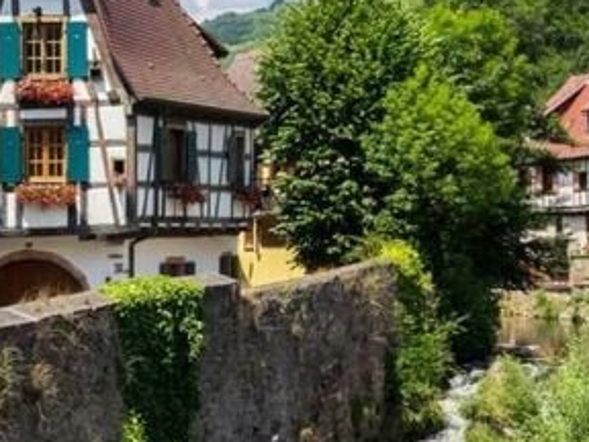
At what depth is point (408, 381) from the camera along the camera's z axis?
27253 mm

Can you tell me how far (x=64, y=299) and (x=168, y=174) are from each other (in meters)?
16.2

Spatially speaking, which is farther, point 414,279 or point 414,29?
point 414,29

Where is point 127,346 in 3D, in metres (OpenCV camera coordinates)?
(-1.70, 1.28, 14.34)

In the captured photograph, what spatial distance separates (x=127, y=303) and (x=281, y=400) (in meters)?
5.41

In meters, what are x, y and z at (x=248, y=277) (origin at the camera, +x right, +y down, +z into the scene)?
(-1.20, 1.45, 36.57)

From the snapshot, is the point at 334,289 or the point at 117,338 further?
the point at 334,289

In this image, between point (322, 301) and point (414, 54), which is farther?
point (414, 54)

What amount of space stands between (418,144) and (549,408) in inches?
633

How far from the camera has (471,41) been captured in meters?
39.6

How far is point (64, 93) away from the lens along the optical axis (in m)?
28.1

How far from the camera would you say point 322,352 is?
70.8 feet

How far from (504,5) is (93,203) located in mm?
34819

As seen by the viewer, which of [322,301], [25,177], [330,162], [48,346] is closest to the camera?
[48,346]

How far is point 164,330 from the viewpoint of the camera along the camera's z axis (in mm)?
15127

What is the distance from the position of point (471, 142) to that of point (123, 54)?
8969 millimetres

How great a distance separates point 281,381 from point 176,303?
4324 mm

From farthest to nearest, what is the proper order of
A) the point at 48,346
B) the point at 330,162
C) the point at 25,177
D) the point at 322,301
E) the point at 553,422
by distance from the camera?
the point at 330,162 > the point at 25,177 > the point at 322,301 > the point at 553,422 > the point at 48,346

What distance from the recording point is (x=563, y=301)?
171 feet

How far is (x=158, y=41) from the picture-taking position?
3095 centimetres

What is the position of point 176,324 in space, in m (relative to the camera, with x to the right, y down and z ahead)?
(-1.29, 1.13, 15.46)

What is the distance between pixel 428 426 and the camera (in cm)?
2715

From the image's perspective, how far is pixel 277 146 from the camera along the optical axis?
3431 cm
